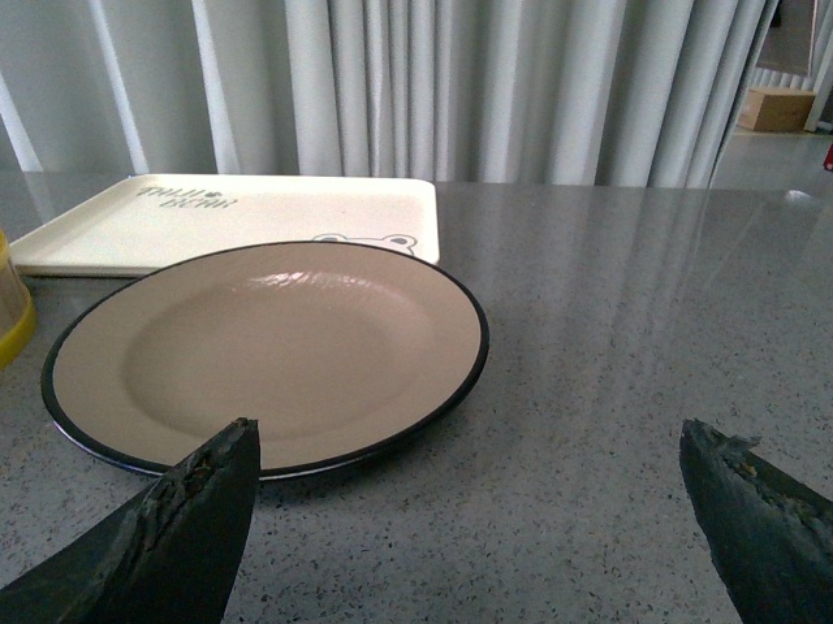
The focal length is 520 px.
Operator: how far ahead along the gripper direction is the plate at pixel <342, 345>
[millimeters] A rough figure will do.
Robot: 198 mm.
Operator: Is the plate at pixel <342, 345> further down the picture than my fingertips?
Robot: No.
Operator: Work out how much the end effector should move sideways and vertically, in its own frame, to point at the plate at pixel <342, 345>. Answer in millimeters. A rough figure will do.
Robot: 55 mm to the left / 109 mm down.
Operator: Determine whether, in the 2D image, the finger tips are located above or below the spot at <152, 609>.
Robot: Above.
